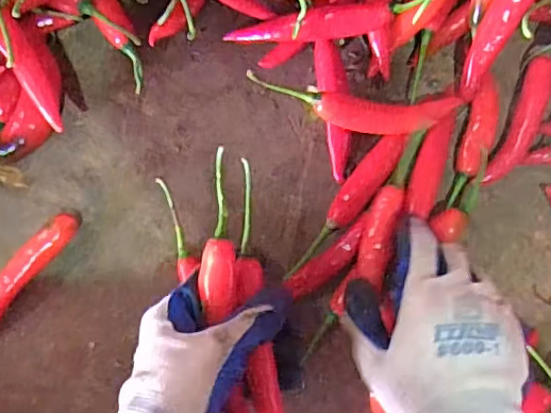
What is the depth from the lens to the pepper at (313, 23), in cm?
42.3
